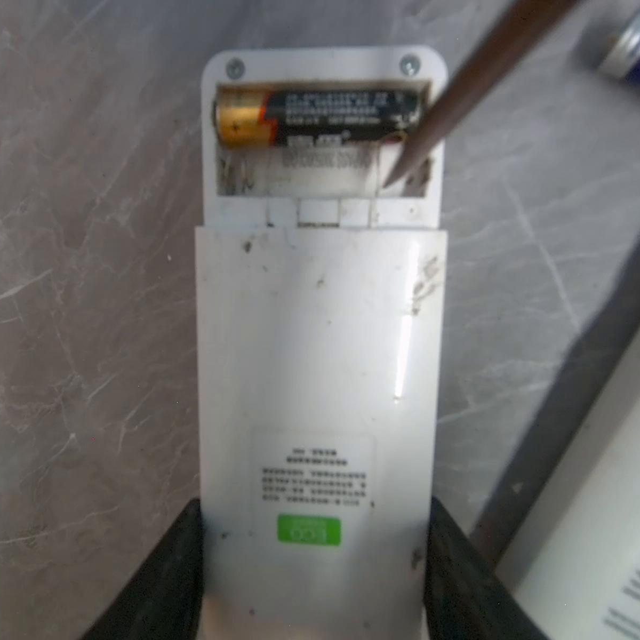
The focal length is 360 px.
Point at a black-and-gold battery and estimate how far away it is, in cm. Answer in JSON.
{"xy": [260, 118], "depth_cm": 7.5}
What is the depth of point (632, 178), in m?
0.07
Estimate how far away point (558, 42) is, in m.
0.07
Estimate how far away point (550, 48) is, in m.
0.07
